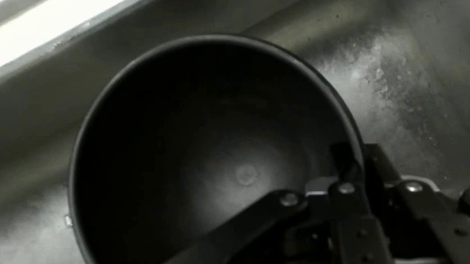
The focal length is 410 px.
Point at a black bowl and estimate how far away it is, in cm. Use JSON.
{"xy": [217, 121], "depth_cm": 20.0}
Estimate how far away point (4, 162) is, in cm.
26.3
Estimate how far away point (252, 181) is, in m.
0.209
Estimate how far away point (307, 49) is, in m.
0.275
